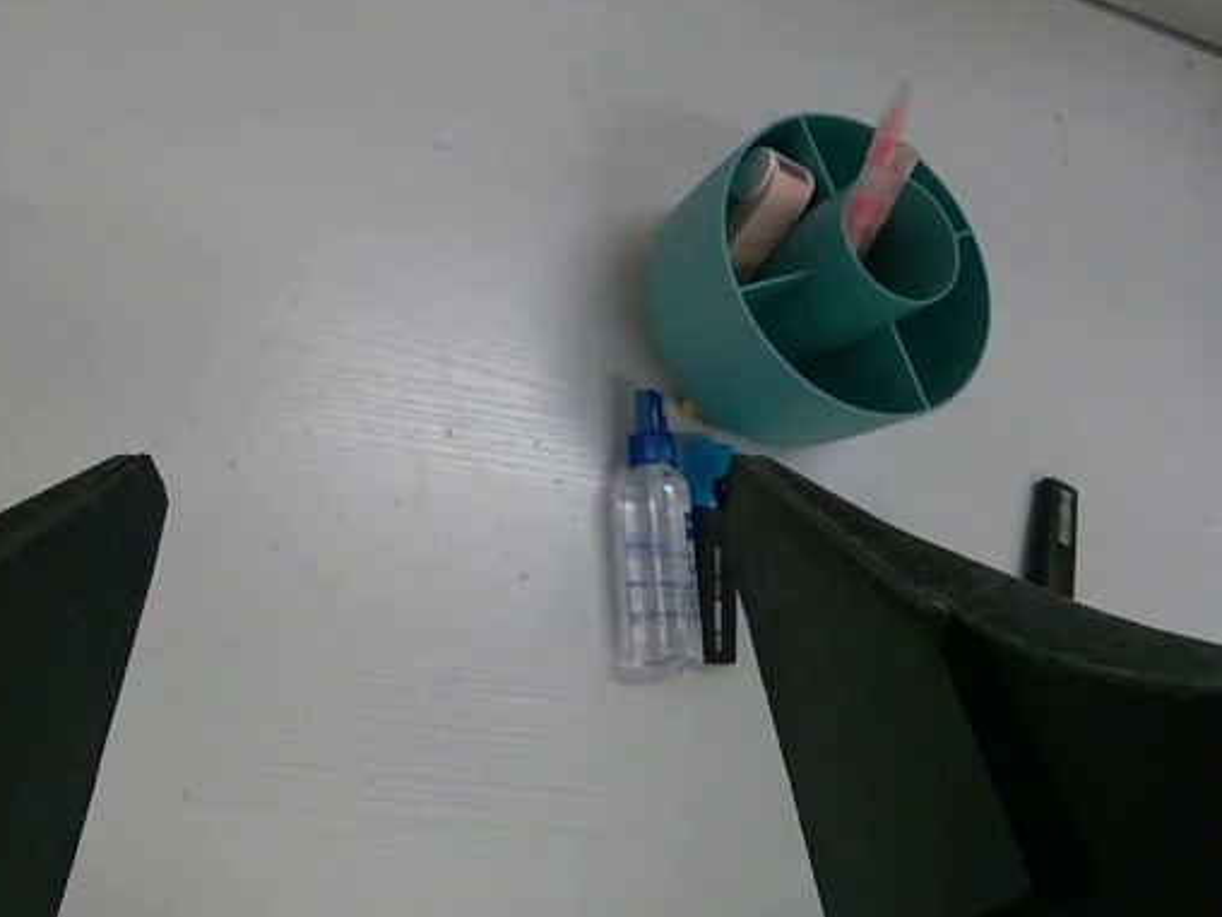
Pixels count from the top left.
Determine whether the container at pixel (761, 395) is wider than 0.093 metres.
yes
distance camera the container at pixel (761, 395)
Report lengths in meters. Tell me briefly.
Somewhere near 0.413 metres.
